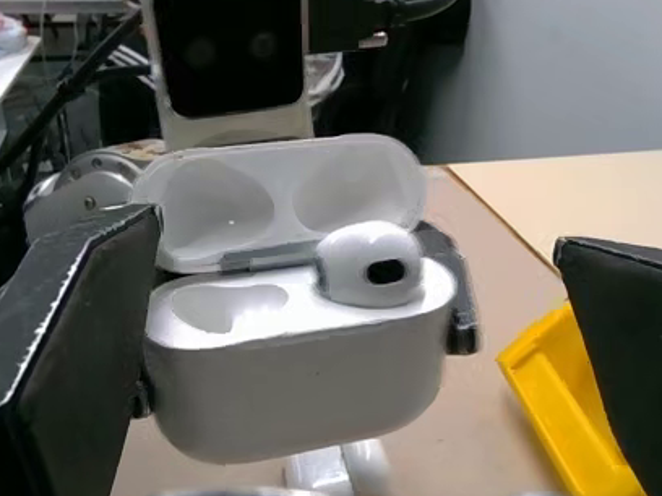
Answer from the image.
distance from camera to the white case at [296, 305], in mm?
The depth is 113 mm.

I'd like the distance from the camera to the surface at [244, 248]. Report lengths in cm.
That's 13.8 cm.

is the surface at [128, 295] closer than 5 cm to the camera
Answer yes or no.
No

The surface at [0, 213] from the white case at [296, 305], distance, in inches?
The distance is about 8.4 in.

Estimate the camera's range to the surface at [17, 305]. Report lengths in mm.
65 mm.

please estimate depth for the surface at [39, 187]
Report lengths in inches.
Roughly 10.7 in.

